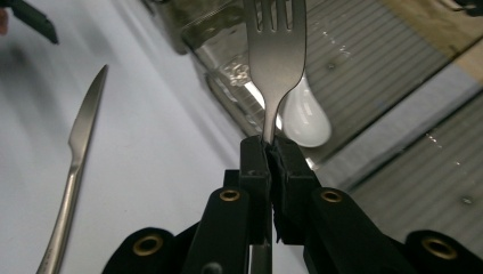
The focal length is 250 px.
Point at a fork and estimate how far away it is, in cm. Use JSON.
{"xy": [277, 39], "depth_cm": 9.4}
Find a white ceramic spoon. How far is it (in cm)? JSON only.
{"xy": [305, 128], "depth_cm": 23.7}
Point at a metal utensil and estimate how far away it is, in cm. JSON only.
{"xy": [82, 127], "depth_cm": 26.3}
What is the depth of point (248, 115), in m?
0.258
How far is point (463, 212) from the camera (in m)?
0.219
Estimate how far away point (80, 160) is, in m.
0.251
